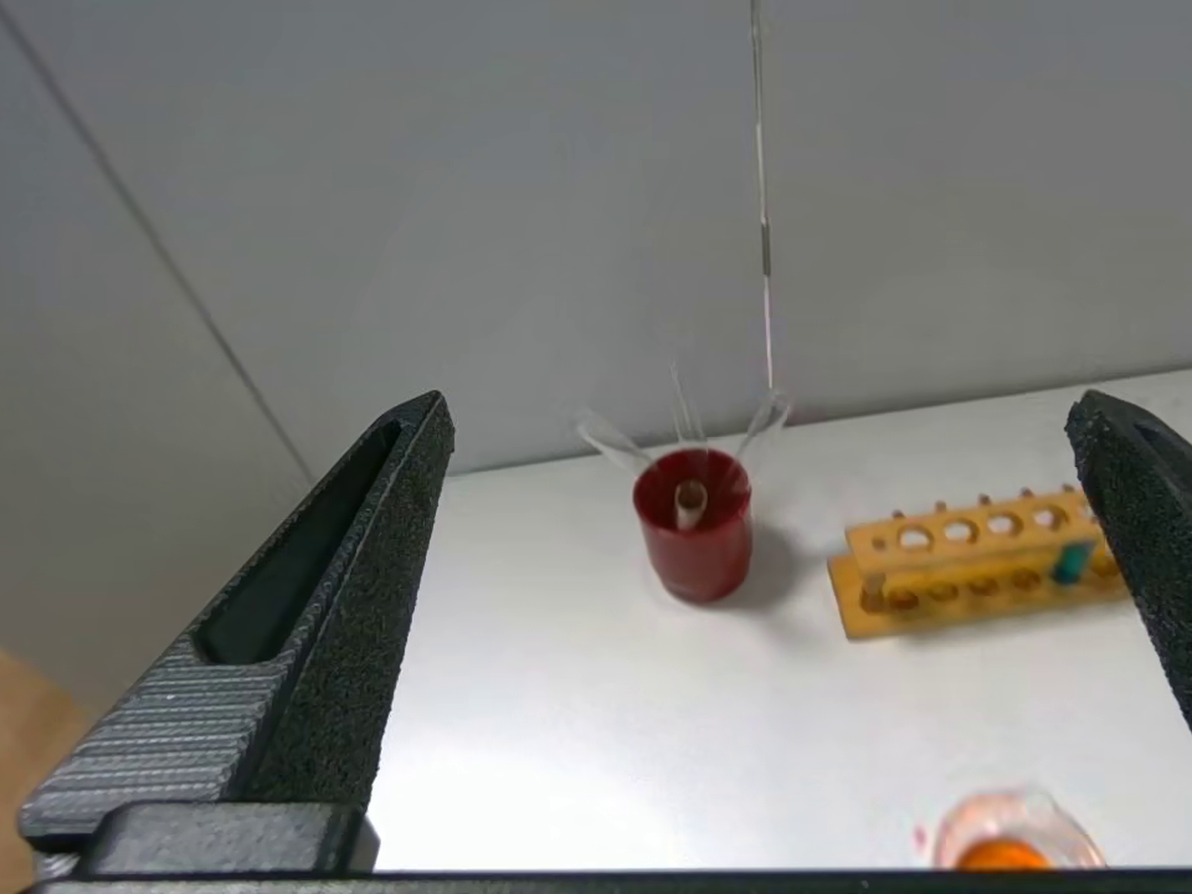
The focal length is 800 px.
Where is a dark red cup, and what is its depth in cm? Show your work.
Location: (699, 556)
Endpoints: (690, 448), (695, 601)
Size in pixels = √((695 - 690)² + (601 - 448)²) = 153 px
Physical size ≈ 11.1 cm
Depth = focal length · physical size / size in pixels = 800 · 11.1 / 153 = 58.0 cm
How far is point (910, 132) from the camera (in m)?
0.55
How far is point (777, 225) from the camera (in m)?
0.58
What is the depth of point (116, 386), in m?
0.62
